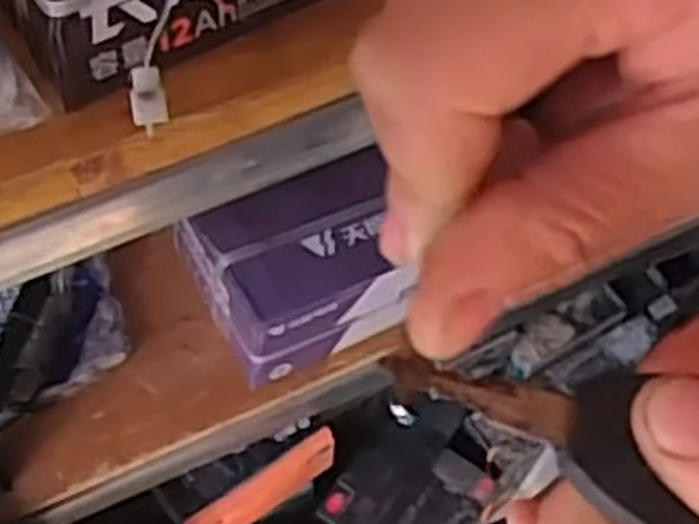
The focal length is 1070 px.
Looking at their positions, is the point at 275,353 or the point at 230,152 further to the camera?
the point at 275,353

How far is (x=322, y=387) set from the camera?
3.507ft

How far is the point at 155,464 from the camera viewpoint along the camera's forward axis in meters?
0.999

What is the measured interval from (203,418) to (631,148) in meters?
0.875

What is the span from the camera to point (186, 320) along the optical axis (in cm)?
106.7

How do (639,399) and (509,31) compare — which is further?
(639,399)

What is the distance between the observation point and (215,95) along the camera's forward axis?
0.633 metres

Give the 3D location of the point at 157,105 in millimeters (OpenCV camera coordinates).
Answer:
(-101, -82, 560)

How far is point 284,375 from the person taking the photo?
1029 millimetres

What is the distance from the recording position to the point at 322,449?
1141 millimetres

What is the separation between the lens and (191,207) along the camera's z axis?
660 mm

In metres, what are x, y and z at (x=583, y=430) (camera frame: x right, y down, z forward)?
(0.039, 0.029, 0.185)

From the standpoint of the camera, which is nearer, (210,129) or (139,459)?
(210,129)

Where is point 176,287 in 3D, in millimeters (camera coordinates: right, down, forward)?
(-179, 26, 1095)

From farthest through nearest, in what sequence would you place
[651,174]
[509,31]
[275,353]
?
1. [275,353]
2. [651,174]
3. [509,31]

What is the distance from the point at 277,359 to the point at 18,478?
262 mm

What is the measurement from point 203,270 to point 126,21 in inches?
17.57

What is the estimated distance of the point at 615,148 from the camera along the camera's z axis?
17.9 centimetres

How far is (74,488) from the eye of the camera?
964 mm

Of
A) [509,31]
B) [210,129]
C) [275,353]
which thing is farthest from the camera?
[275,353]

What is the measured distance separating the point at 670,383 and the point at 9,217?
474 millimetres

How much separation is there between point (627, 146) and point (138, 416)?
0.876 meters

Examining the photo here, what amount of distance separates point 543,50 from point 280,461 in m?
0.988
